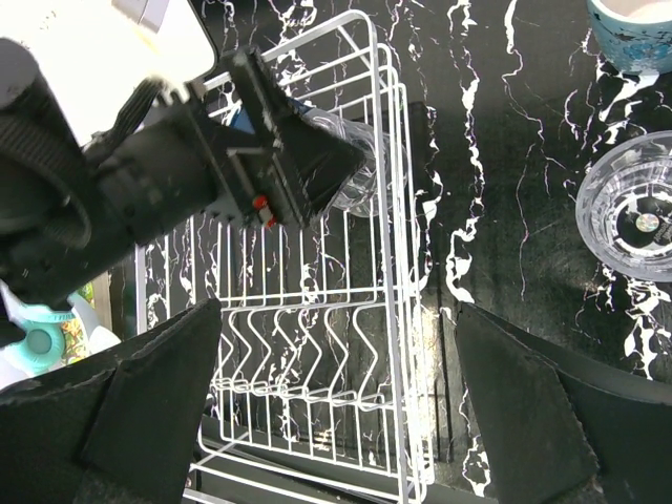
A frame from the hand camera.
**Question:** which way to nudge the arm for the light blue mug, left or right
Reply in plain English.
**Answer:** Going by the photo, right.

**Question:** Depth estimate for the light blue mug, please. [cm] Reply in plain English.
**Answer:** Depth: 22.8 cm.

